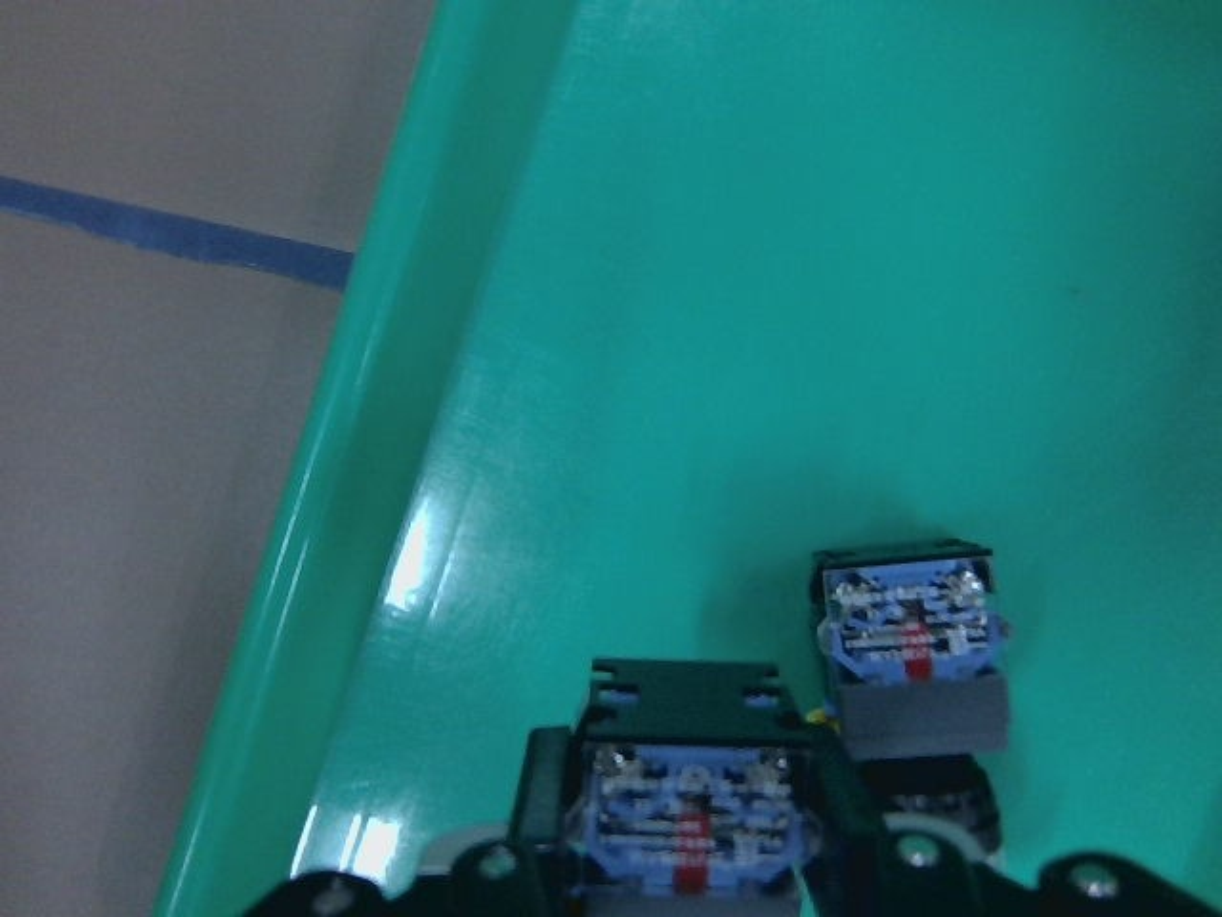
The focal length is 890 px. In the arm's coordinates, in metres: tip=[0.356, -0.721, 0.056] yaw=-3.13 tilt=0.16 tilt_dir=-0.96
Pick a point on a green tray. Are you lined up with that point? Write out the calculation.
Green tray: pixel (732, 285)
Spot straight below the gripper: (685, 708)
Gap right in the picture ≈ 0.013 m
Gap up in the picture ≈ 0.098 m
Picture right, in the arm's axes = (cos(yaw), sin(yaw)) = (cos(-3.13), sin(-3.13)) = (-1.000, -0.012)
Picture up, in the arm's axes = (-sin(yaw), cos(yaw)) = (0.012, -1.000)
Move = gap right · picture right + gap up · picture up = 0.013 · (-1.000, -0.012) + 0.098 · (0.012, -1.000) = (-0.012, -0.098) m
Target = tip + move = (0.356, -0.721) + (-0.012, -0.098) = (0.344, -0.819) m
Distance to move = √((-0.012)² + (-0.098)²) = 0.099 m
Lined up (within 0.02 m)? 0.099 ≥ 0.02, so no
